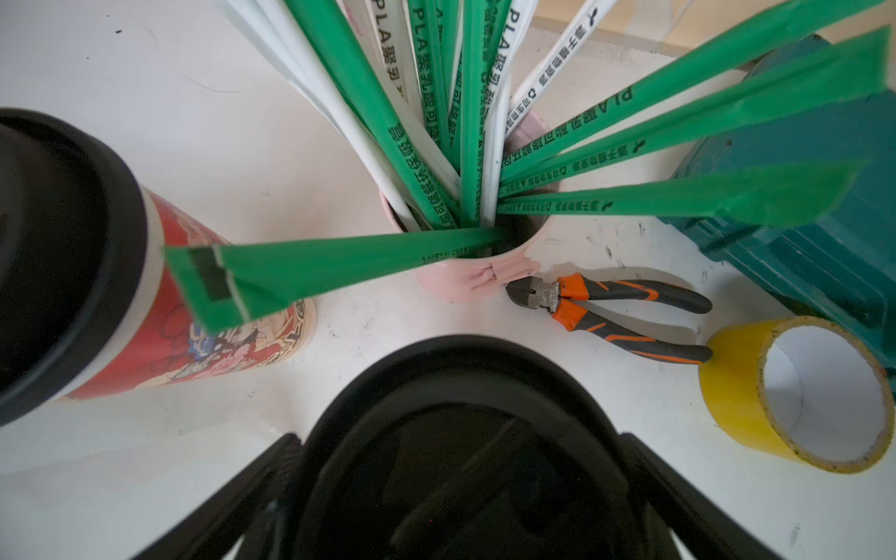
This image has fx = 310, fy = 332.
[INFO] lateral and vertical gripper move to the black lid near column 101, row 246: Left: 10 cm and up: 6 cm.
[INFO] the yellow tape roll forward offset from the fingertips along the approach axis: 12 cm.
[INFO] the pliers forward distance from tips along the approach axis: 16 cm.
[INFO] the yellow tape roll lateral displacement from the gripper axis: Right: 27 cm.
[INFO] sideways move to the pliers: Right: 6 cm.
